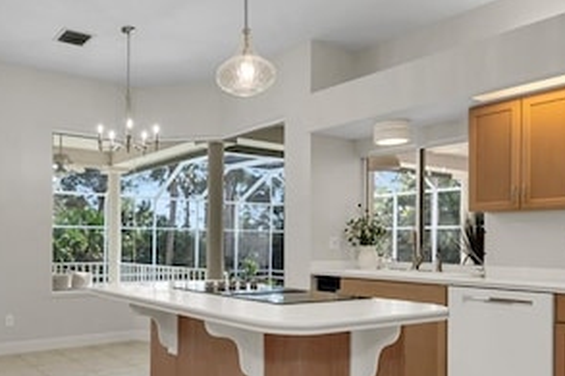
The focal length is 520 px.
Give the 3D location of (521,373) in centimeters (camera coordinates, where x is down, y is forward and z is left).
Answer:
(113, 339, -137)

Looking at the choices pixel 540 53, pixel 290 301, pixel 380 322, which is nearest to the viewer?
pixel 380 322

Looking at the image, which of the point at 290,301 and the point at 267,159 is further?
the point at 267,159

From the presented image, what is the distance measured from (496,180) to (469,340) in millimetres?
1132

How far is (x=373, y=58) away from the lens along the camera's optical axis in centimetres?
519

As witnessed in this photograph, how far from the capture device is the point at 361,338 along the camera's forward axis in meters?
2.05

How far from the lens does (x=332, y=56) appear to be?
5109 mm

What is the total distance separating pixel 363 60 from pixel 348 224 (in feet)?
5.00

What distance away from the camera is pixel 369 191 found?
5.20m

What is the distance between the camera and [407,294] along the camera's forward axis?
3911mm

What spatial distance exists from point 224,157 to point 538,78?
3218 millimetres

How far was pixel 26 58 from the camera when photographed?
189 inches

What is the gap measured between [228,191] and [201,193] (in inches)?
14.6

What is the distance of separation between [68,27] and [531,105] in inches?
137

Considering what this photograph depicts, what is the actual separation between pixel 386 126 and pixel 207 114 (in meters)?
2.13

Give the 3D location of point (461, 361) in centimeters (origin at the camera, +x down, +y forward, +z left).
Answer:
(115, 362, -112)

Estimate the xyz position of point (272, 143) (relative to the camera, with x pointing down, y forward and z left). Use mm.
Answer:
(-475, 6054, 168)

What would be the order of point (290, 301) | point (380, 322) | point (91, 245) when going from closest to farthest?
point (380, 322) → point (290, 301) → point (91, 245)

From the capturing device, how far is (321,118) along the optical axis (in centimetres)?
476

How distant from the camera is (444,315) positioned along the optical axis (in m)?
2.08

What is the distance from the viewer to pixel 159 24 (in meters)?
4.35

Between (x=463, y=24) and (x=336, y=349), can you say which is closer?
(x=336, y=349)
